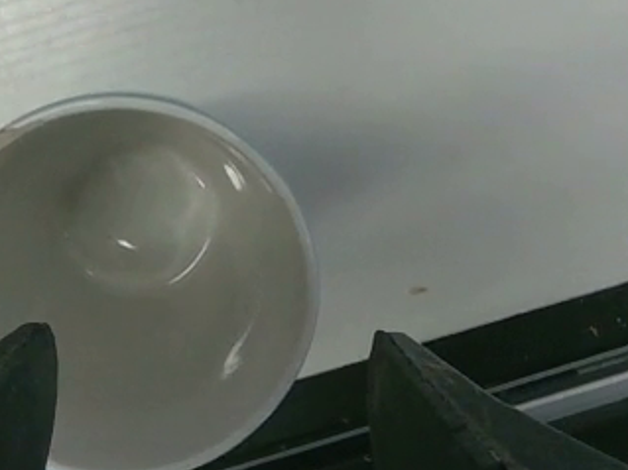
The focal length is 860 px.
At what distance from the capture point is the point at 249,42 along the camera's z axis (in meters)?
0.27

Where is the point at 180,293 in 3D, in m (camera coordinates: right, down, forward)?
(-0.043, 0.019, 0.269)

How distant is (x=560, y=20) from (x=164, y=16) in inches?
4.98

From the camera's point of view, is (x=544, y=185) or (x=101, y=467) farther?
(x=544, y=185)

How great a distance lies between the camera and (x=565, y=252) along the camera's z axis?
0.30 m

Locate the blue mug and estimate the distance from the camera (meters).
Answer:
(117, 286), 0.269 meters

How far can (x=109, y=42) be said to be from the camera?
0.26 meters

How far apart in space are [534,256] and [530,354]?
3.5cm

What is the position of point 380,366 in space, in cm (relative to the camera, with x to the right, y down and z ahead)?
(1.0, 2.1, 13.5)

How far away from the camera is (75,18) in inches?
10.10

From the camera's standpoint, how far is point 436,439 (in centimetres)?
10.2

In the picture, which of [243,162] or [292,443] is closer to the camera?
[243,162]

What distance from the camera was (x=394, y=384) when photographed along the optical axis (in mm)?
125

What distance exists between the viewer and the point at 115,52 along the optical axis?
0.26m

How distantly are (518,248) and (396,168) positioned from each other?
51mm

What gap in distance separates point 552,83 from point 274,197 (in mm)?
146

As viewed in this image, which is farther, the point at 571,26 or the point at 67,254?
the point at 571,26

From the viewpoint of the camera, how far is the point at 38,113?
160mm
